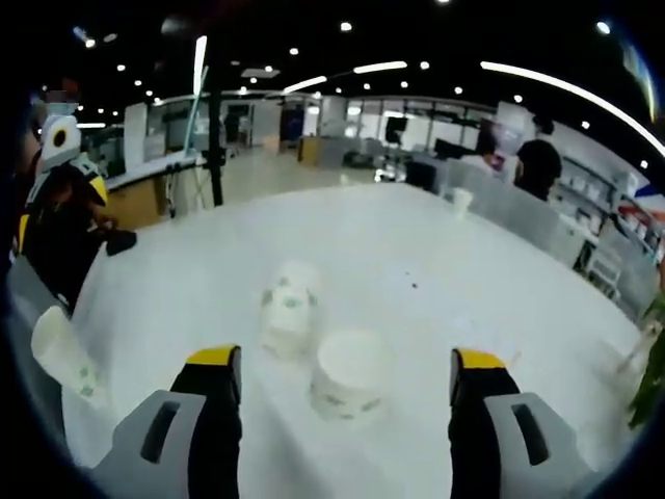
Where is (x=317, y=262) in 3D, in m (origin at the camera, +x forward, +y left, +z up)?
(0.363, 0.043, -0.016)

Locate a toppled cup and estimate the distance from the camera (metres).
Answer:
(288, 308), 0.199 metres

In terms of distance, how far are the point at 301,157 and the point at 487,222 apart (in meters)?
4.812

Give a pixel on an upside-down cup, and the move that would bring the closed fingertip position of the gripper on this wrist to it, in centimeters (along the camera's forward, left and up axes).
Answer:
[349, 374], offset (-0.5, 0.8, -2.0)

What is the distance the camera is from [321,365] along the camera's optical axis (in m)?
0.125

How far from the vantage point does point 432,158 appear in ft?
12.400

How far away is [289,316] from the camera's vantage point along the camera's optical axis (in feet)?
0.638

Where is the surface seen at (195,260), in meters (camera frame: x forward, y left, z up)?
(0.326, 0.261, -0.013)

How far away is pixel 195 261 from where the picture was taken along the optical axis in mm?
325

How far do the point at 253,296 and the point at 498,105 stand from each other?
548.8 centimetres

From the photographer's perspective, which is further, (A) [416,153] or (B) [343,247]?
(A) [416,153]

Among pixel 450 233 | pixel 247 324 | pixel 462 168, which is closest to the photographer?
pixel 247 324

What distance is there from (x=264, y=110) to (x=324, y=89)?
166.3 centimetres

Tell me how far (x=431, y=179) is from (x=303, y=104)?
12.236 ft

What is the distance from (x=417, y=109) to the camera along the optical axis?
4.500 metres

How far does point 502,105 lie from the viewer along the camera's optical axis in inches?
114.71

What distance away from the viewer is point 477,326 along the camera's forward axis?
26.2 cm

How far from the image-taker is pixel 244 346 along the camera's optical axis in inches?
8.23

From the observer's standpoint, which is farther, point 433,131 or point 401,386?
point 433,131
